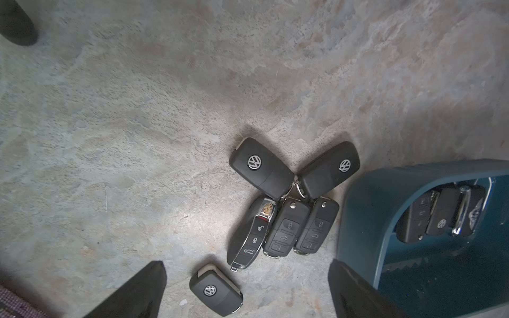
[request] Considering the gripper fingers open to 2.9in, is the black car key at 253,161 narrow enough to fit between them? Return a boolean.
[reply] true
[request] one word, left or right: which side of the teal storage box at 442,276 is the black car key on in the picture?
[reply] left
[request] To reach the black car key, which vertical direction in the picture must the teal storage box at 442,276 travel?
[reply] up
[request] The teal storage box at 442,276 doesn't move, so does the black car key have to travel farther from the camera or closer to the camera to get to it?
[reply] farther
